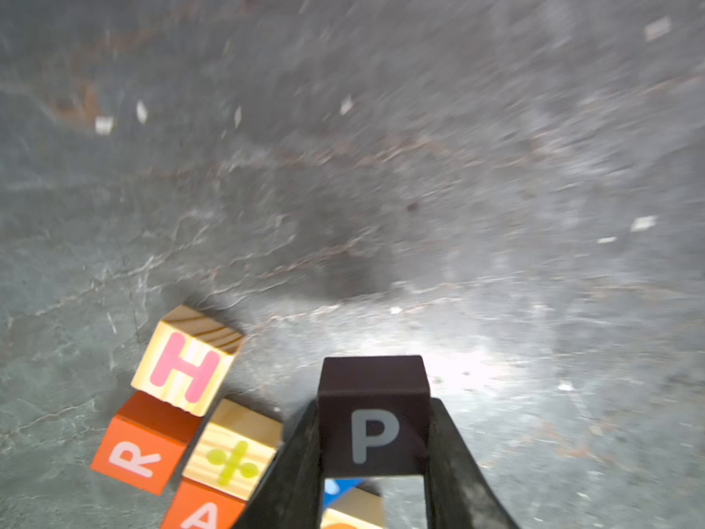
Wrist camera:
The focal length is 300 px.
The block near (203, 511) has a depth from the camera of 5.5 in.
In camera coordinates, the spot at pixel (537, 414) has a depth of 5.6 in.
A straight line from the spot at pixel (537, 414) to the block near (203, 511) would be 6.3 in long.
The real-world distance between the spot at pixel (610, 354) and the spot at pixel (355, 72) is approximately 6.5 in.
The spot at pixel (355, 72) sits 4.1 in from the camera.
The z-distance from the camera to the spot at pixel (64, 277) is 5.0 in.
